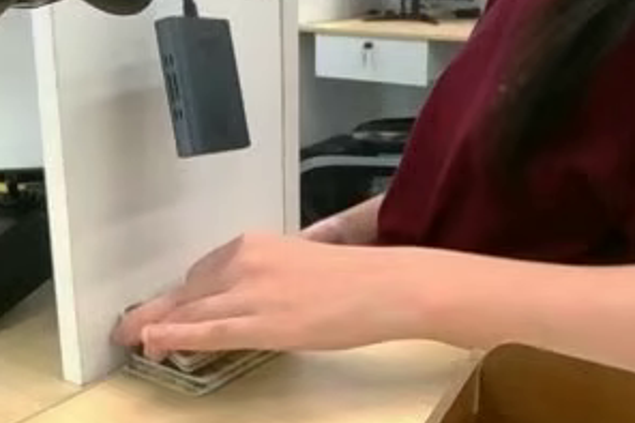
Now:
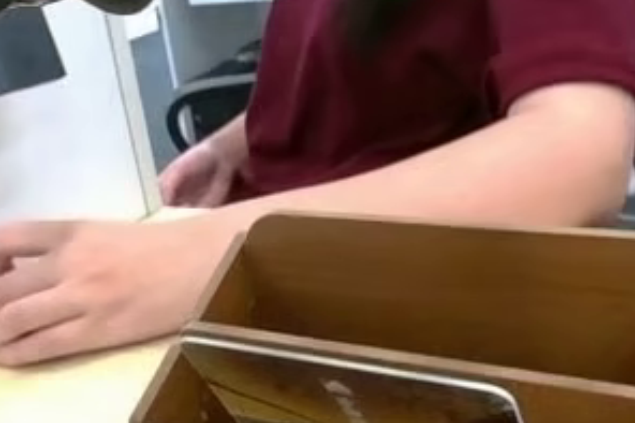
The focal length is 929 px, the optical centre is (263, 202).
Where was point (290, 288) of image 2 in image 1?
[518, 415]
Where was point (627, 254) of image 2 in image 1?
out of view
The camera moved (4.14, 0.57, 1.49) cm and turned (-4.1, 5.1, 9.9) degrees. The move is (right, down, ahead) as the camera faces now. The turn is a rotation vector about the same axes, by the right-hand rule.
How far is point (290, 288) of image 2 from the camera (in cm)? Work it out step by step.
Same point in image 1: (518, 415)
Lens distortion: small
With the camera's turn undone = (518, 415) rotated by (4.1, -5.1, -9.9) degrees = (455, 304)
Shift in x = 455 - 290 = 165 px
Pixels from centre = 455 - 263 = 192 px
Depth = (focal length × move right - pixels from centre × move ahead) / shift = (929 × 4.14 - 192 × 1.49) / 165 = (3846.06 - 286.08) / 165 = 3559.98 / 165 = 21.6 cm
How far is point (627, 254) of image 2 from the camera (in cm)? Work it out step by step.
Same point in image 1: out of view, so can't triangulate
Depth ≈ 17.2 cm
